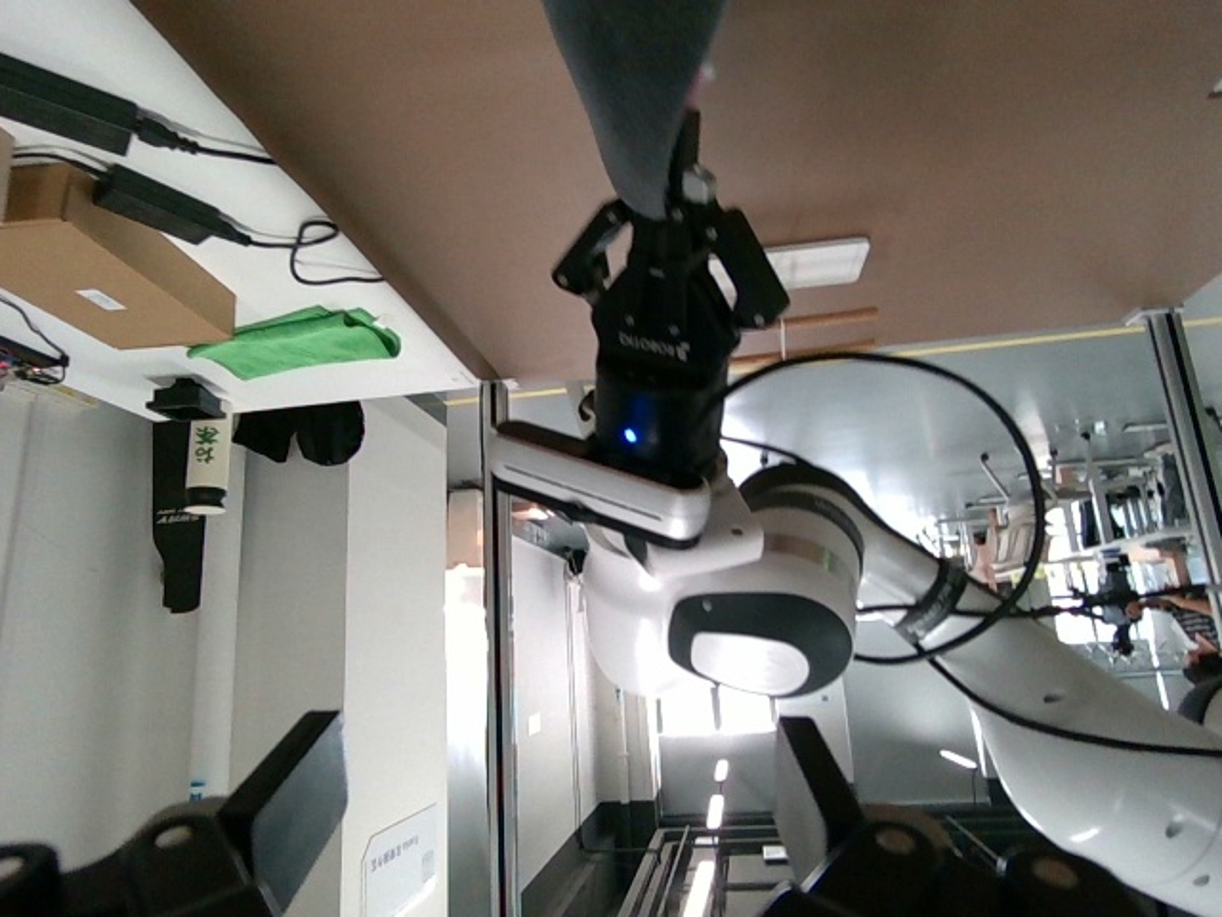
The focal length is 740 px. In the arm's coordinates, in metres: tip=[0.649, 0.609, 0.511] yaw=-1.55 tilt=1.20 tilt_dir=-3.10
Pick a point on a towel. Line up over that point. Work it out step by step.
Towel: pixel (636, 86)
Going straight down, the gripper lands: above the picture
Error right in the picture ≈ 0.033 m
Error up in the picture ≈ -0.082 m
Picture right, in the arm's axes = (cos(yaw), sin(yaw)) = (cos(-1.55), sin(-1.55)) = (0.021, -1.000)
Picture up, in the arm's axes = (-sin(yaw), cos(yaw)) = (1.000, 0.021)
Move = error right * picture right + error up * picture up = 0.033 * (0.021, -1.000) + (-0.082) * (1.000, 0.021) = (-0.081, -0.035) m
New position = tip + move = (0.649, 0.609) + (-0.081, -0.035) = (0.568, 0.574) m
Distance to move = sqrt((-0.081)^2 + (-0.035)^2) = 0.088 m
Lined up to begin with (within 0.02 m)? 0.088 >= 0.02, so no
